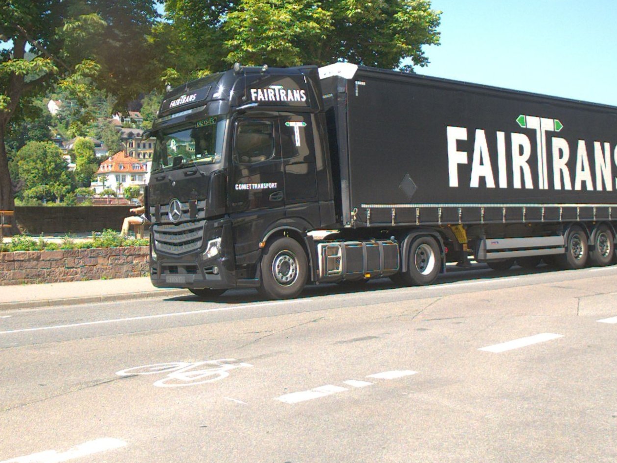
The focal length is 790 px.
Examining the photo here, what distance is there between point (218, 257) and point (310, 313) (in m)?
2.58

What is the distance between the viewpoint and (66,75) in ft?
78.8

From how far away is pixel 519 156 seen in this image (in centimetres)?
1826

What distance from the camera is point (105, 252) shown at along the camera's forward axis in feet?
58.0

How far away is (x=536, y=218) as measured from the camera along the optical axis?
18605 millimetres

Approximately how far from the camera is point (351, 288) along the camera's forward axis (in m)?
15.4

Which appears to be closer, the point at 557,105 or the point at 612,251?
the point at 557,105

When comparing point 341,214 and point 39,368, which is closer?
point 39,368

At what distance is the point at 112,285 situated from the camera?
16.4m

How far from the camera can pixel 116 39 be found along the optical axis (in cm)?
2458

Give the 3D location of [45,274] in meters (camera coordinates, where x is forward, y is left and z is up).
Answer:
(16.73, 5.66, -0.90)

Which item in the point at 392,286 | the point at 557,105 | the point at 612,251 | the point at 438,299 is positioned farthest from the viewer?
the point at 612,251

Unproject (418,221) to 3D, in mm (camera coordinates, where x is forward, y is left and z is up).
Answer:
(15771, -2157, 195)

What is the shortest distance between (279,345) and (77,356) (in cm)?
219

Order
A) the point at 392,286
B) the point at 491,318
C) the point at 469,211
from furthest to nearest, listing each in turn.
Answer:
the point at 469,211 → the point at 392,286 → the point at 491,318

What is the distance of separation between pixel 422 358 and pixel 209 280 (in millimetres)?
5932

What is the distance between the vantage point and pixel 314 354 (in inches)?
329

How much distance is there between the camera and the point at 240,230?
508 inches

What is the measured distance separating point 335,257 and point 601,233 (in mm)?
9403

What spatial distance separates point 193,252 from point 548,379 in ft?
24.8

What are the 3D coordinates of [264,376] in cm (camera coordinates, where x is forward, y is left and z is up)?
(737, 41, -128)

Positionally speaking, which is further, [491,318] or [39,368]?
[491,318]

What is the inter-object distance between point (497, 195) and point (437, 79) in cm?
307
